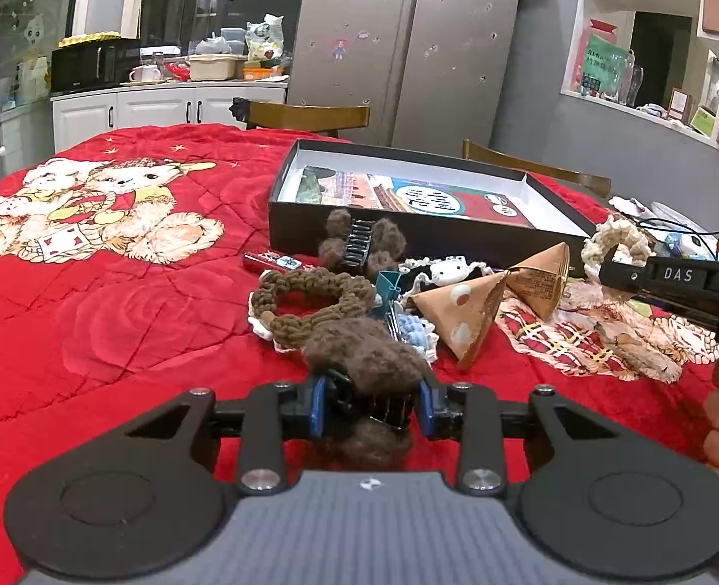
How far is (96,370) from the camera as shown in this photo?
0.499 ft

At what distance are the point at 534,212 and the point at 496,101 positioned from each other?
4.370 feet

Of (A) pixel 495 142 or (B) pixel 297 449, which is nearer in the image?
(B) pixel 297 449

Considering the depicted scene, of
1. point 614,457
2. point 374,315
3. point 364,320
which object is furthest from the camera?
point 374,315

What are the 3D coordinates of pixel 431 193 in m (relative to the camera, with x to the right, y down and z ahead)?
(0.082, -0.114, 0.418)

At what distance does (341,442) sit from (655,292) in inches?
6.74

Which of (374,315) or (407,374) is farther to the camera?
(374,315)

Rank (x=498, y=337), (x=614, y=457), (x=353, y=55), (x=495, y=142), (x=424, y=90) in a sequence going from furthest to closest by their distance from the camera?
(x=495, y=142)
(x=424, y=90)
(x=353, y=55)
(x=498, y=337)
(x=614, y=457)

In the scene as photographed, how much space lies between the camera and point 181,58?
1.588 meters

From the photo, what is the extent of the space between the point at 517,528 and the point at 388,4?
1607 millimetres

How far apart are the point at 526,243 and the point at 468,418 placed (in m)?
0.242

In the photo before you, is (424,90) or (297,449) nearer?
(297,449)

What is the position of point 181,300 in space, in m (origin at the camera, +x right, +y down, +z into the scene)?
(-0.109, 0.005, 0.211)

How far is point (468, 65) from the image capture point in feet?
4.404

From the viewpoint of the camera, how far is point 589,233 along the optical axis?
341 mm

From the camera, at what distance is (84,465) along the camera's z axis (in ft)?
0.174

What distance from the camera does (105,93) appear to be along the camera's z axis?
4.554 feet

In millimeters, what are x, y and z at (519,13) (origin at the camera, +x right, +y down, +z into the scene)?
(740, -1296, 1273)

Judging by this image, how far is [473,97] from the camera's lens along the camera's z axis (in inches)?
56.22

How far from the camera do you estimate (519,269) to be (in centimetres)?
25.9

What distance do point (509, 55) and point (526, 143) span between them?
47.7 centimetres

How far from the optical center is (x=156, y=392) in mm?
151

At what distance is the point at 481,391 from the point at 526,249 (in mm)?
227
